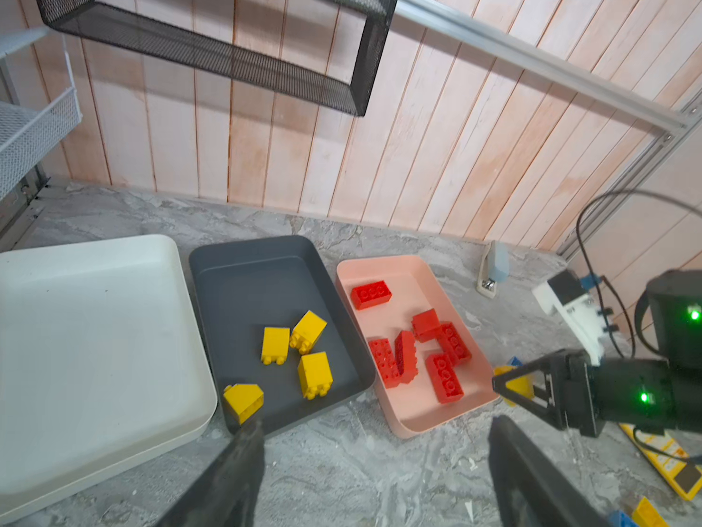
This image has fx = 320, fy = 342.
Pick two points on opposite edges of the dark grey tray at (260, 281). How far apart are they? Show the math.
True size ≈ 26.7 cm
Opposite edges: (236, 242), (312, 417)
Apparent size = sqrt((312 - 236)^2 + (417 - 242)^2) = 191 px
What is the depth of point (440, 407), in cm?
45.9
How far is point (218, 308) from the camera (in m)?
0.449
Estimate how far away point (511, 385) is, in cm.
37.3
